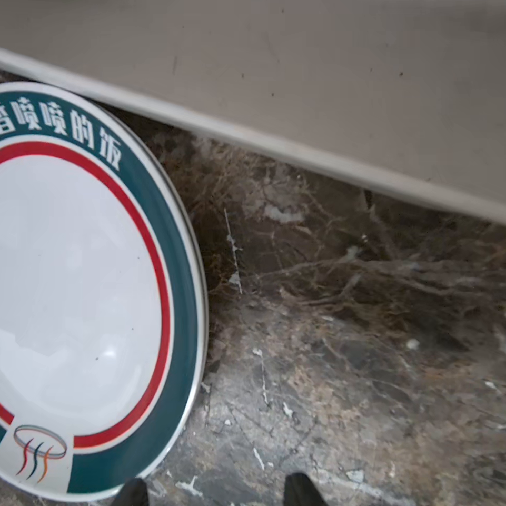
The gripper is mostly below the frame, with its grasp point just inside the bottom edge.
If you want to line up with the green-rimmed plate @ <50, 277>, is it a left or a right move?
left
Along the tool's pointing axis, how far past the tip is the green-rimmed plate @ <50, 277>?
10 cm
